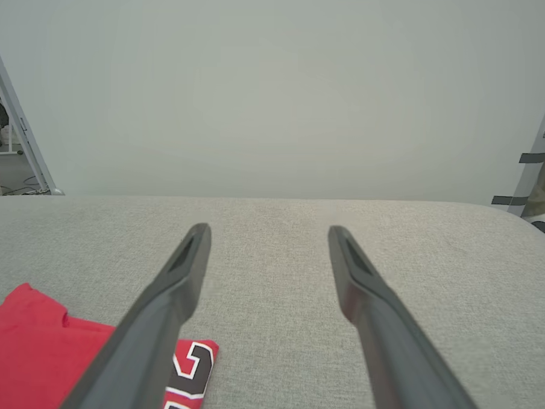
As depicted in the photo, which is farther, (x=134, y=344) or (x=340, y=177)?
(x=340, y=177)

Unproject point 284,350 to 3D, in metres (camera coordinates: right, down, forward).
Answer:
(0.010, 0.121, 0.245)

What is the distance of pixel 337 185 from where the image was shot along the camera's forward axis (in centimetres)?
67.8

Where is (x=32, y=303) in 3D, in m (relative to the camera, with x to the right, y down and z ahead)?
(-0.230, 0.095, 0.266)

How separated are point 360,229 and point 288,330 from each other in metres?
0.190

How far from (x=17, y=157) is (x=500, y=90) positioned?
2623 millimetres

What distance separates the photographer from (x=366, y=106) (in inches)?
22.98

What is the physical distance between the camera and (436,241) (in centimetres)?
37.9

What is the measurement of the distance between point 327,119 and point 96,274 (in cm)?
49.2

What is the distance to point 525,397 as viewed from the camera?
0.699ft

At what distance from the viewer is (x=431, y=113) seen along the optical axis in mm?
569

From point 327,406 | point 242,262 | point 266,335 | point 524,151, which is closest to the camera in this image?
point 327,406

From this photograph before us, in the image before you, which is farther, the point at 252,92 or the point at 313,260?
the point at 252,92

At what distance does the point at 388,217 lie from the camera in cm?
43.5

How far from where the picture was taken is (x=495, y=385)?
220 millimetres

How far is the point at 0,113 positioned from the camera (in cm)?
177.2

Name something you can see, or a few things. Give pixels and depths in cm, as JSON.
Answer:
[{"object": "garment", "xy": [5, 363], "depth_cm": 22.0}]

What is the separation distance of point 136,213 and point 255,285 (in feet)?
0.834
